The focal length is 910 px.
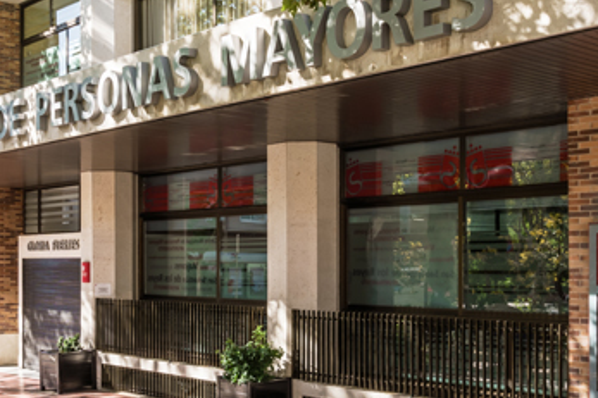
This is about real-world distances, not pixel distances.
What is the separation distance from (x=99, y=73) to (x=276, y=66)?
381 cm

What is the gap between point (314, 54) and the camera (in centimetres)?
866

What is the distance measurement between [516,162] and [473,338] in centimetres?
226

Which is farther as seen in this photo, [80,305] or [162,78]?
[80,305]

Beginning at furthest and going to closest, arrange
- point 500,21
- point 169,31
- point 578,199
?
1. point 169,31
2. point 578,199
3. point 500,21

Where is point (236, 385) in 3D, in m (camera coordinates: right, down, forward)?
(-0.81, 2.42, 11.90)

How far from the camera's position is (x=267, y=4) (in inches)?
477

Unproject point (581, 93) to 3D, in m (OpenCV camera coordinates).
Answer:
(2.76, -1.03, 8.90)

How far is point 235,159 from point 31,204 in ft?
24.6

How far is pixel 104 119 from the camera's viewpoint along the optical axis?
39.2 feet

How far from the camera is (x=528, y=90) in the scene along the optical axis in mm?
8889

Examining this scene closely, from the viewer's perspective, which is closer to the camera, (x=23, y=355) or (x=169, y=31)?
(x=169, y=31)

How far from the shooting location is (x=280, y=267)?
12.6 metres

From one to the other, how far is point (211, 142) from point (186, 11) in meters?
2.60

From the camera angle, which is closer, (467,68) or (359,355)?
(467,68)

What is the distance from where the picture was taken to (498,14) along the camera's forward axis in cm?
713

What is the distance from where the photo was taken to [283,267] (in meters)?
12.6

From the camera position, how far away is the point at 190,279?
1592 cm

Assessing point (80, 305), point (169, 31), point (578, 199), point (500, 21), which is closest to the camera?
point (500, 21)

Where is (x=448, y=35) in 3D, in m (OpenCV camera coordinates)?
(1.23, -1.35, 7.48)

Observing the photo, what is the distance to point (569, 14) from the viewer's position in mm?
6649

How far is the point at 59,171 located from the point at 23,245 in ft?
10.5

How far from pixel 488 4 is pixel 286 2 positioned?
6.25 feet
